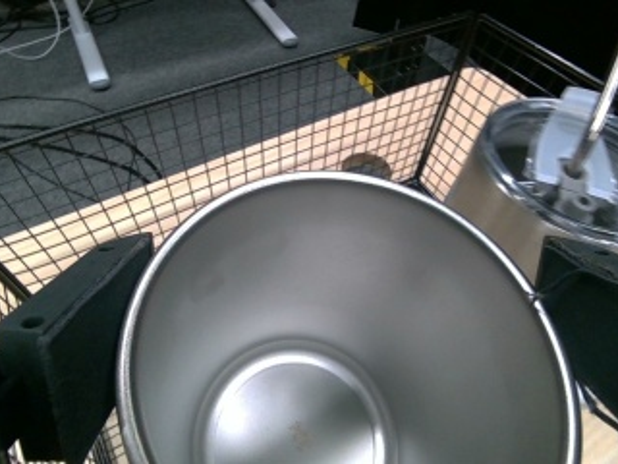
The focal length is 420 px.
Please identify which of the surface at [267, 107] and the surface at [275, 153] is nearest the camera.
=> The surface at [275, 153]
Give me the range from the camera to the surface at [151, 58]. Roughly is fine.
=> 1.6 m
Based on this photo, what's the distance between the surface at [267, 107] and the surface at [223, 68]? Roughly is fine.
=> 0.3 m
